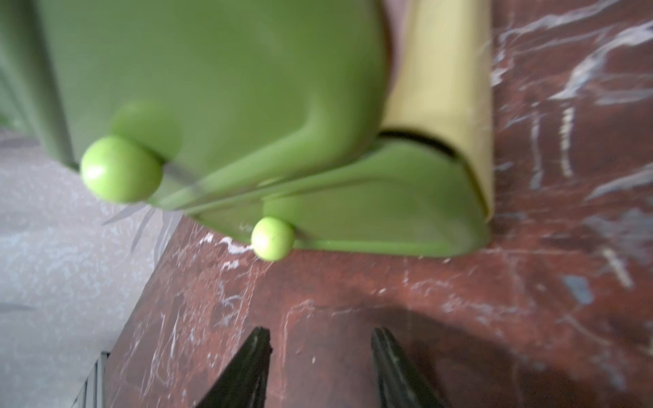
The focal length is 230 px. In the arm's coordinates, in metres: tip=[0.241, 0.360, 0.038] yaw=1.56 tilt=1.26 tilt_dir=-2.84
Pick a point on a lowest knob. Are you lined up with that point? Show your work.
Lowest knob: at (272, 238)
Going straight down, the gripper lands at: (362, 346)
Error right in the image ≈ -0.018 m
Error up in the image ≈ 0.044 m
Image right, in the arm's axes = (cos(yaw), sin(yaw)) = (cos(1.56), sin(1.56)) = (0.011, 1.000)
Image up, in the arm's axes = (-sin(yaw), cos(yaw)) = (-1.000, 0.011)
Move = error right × image right + error up × image up = -0.018 × (0.011, 1.000) + 0.044 × (-1.000, 0.011) = (-0.044, -0.018) m
New position = tip + move = (0.241, 0.360) + (-0.044, -0.018) = (0.197, 0.342) m
Distance to move = √((-0.044)² + (-0.018)²) = 0.048 m
Lined up (within 0.02 m)? 0.048 ≥ 0.02, so no
